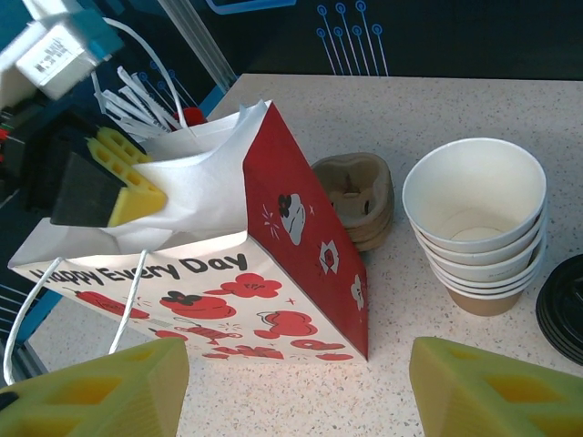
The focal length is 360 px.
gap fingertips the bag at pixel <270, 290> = 0.148 meters.
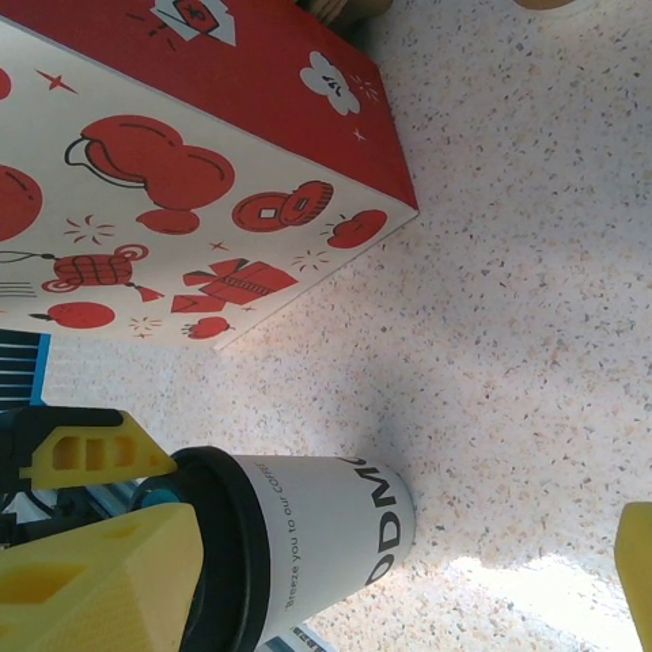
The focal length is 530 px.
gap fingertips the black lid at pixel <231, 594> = 0.126 meters.
